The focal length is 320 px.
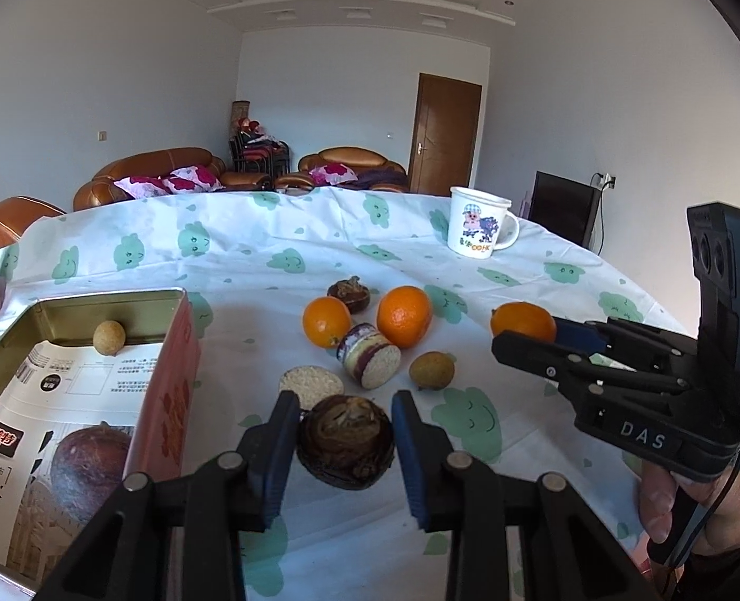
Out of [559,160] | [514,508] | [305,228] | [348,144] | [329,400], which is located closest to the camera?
[514,508]

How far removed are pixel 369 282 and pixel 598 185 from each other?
5.816 feet

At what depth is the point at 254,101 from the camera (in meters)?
3.819

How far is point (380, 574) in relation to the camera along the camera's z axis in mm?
96

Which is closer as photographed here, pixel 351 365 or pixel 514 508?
pixel 514 508

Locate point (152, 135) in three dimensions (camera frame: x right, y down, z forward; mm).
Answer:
(-2153, -1739, 2406)

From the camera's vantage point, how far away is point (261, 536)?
0.338 ft

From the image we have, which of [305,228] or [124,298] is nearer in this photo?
[124,298]

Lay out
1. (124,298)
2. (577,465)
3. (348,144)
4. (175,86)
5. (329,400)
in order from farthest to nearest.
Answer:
(348,144)
(175,86)
(124,298)
(577,465)
(329,400)

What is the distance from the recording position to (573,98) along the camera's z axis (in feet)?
5.602

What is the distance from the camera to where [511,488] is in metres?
0.068

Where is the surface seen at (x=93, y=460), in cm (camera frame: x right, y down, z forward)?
(-9.7, 5.6, 7.1)

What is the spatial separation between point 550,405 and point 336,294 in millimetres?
194

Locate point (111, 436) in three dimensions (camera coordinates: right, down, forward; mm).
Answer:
(-99, 52, 86)

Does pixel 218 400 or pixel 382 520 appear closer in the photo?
pixel 382 520

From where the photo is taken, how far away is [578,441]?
169 millimetres

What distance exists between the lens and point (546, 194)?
5.898 ft

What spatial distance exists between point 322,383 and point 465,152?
15.216 feet

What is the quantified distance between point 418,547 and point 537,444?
0.339ft

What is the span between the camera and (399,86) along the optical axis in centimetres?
367.6

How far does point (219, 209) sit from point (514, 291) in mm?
407

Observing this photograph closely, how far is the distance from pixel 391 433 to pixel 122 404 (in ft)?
0.530

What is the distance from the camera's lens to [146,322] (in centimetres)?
19.4
